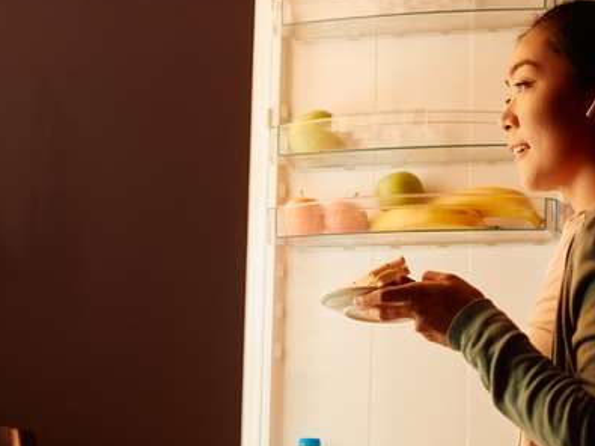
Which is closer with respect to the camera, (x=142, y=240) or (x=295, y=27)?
(x=142, y=240)

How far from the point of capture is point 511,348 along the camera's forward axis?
1147mm

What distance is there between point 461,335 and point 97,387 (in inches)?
15.7

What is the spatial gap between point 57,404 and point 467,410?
731 millimetres

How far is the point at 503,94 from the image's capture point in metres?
1.87

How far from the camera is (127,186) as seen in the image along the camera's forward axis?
1.34m

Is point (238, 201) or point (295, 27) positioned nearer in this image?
point (238, 201)

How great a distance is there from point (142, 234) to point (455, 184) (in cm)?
67

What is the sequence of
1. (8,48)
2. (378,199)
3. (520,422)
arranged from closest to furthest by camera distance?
(520,422)
(8,48)
(378,199)

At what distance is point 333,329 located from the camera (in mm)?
1867

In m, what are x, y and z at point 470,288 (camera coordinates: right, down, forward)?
(0.18, 0.07, 1.27)

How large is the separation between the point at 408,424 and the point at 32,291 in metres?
0.73

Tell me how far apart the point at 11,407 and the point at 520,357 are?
547 millimetres

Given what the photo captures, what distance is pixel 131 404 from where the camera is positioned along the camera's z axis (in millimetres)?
1303

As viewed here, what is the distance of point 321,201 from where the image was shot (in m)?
1.83

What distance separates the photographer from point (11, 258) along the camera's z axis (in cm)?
133

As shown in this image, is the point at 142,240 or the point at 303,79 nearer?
the point at 142,240

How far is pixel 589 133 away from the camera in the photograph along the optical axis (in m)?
1.32

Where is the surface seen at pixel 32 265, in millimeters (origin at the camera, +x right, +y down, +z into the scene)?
(-289, 47, 1327)

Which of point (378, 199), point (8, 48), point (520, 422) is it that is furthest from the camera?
point (378, 199)

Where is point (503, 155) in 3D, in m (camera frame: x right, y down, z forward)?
(0.30, -0.10, 1.80)

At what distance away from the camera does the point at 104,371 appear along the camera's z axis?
131 centimetres

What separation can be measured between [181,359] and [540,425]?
0.40 m
